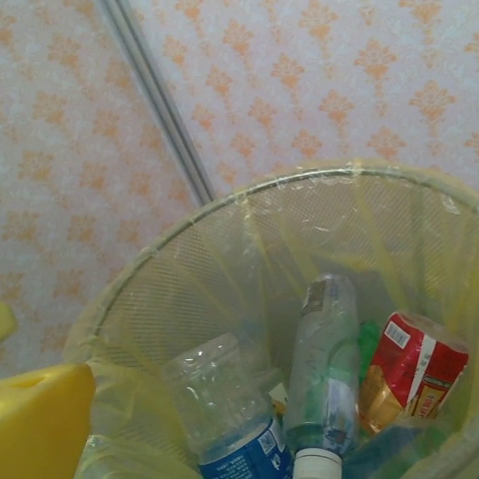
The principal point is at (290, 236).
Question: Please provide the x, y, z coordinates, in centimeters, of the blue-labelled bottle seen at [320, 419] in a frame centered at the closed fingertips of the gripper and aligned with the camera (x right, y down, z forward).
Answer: (2.1, 9.2, 17.6)

